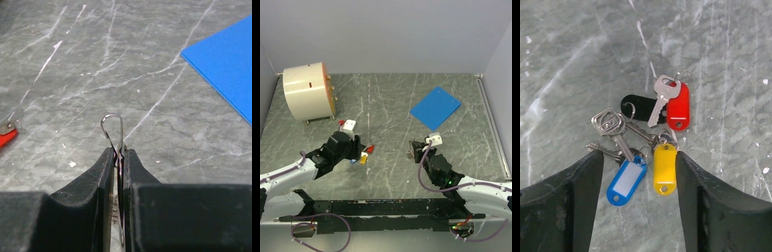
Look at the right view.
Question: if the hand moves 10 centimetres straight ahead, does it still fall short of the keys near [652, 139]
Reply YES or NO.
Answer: NO.

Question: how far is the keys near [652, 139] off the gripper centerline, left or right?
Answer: 1.0 centimetres right.

